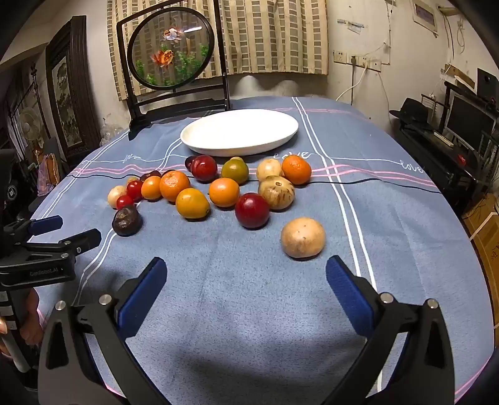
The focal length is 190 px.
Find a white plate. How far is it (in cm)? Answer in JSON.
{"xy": [234, 132], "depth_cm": 42.5}
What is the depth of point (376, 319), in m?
0.052
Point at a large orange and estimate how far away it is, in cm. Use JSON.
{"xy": [174, 182], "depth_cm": 24.8}
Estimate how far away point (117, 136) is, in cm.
56.8
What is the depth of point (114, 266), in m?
0.181
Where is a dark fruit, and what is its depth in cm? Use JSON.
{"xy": [252, 207], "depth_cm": 20.1}
